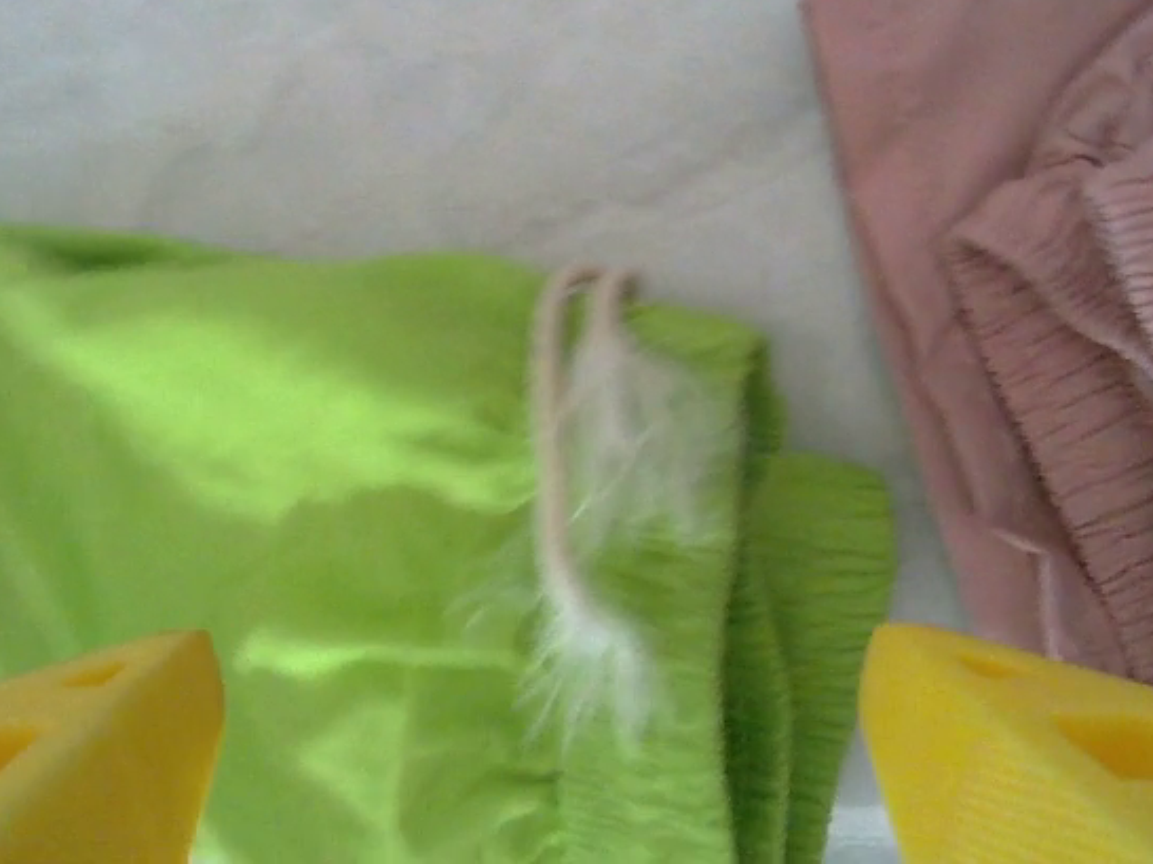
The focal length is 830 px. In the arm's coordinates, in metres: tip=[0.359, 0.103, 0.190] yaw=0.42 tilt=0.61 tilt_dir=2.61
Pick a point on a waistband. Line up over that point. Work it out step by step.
Waistband: at (1042, 273)
Going straight down, the gripper lands at: (753, 486)
Error right in the picture ≈ 0.074 m
Error up in the picture ≈ 0.059 m
Picture right, in the arm's axes = (cos(yaw), sin(yaw)) = (cos(0.42), sin(0.42)) = (0.913, 0.408)
Picture up, in the arm's axes = (-sin(yaw), cos(yaw)) = (-0.408, 0.913)
Move = error right × picture right + error up × picture up = 0.074 × (0.913, 0.408) + 0.059 × (-0.408, 0.913) = (0.043, 0.084) m
Goal = tip + move = (0.359, 0.103) + (0.043, 0.084) = (0.402, 0.187) m
Distance to move = √(0.043² + 0.084²) = 0.094 m
Lined up already (within 0.02 m)? 0.094 ≥ 0.02, so no
